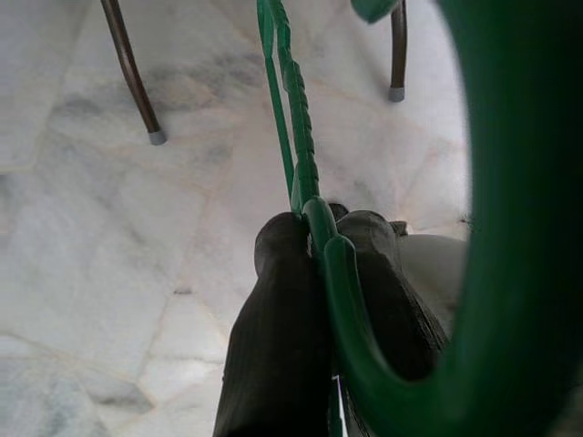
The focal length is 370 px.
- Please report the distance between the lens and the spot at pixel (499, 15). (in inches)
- 2.7 in
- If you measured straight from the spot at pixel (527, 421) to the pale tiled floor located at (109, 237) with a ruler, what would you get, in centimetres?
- 65.8 cm
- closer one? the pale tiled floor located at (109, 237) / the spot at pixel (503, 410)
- The spot at pixel (503, 410)
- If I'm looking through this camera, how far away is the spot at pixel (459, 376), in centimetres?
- 6.7 cm
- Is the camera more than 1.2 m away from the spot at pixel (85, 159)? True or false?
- False
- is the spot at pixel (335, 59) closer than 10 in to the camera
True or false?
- False
